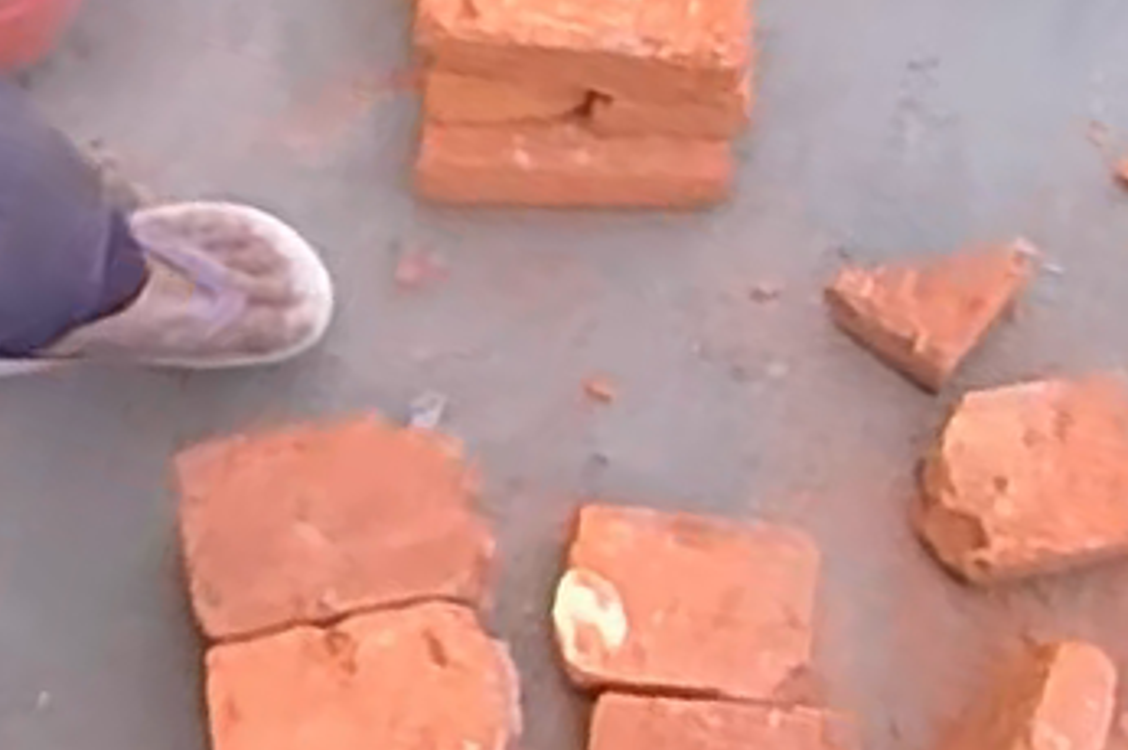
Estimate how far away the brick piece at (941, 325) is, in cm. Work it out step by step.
Endpoints: (1017, 241), (906, 377)
Physical size ~ 11.1 cm
Size in pixels = sqrt((1017 - 906)**2 + (377 - 241)**2) = 176 px
Focal length ~ 1970 px
Depth = focal length * physical size / size in pixels = 1970 * 11.1 / 176 = 124.2 cm
